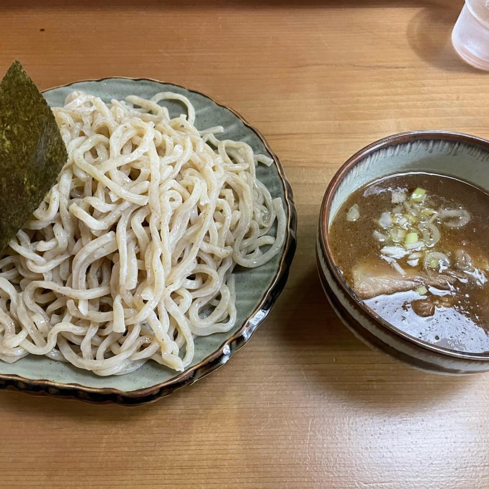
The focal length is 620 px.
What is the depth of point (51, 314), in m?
0.420
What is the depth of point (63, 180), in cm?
41.3
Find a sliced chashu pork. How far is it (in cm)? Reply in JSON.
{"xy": [393, 280], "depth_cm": 38.6}
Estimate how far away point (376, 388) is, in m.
0.409
